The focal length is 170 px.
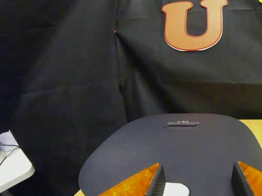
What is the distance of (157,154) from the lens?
0.17 metres

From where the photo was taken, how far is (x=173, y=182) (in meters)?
0.13

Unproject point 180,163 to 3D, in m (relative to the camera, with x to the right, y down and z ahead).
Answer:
(0.044, 0.073, 0.147)

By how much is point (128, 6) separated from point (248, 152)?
0.91m

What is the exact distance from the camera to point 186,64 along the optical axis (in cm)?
65.0

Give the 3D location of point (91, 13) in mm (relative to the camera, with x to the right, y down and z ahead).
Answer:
(-260, -487, 782)

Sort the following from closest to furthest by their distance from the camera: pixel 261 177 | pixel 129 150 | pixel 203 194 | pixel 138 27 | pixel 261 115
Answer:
pixel 261 177 → pixel 203 194 → pixel 129 150 → pixel 261 115 → pixel 138 27

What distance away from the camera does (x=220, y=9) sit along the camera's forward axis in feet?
1.74

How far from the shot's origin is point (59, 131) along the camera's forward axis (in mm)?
782

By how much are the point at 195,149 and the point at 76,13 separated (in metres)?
0.88

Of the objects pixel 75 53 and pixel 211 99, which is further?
pixel 75 53

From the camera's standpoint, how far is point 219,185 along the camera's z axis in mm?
111

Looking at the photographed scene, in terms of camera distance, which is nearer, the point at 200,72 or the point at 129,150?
the point at 129,150

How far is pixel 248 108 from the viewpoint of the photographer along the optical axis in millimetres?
556

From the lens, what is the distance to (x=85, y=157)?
842mm

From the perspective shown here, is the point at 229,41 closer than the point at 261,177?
No

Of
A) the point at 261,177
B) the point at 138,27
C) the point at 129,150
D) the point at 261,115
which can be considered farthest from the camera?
the point at 138,27

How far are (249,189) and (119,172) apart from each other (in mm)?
119

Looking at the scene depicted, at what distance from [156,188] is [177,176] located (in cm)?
3.6

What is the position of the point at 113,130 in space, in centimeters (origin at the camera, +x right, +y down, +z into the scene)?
(-10.3, 19.5, 90.2)

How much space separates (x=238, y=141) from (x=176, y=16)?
0.68 m

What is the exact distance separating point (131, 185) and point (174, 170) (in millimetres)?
51

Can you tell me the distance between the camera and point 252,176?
8.8 centimetres
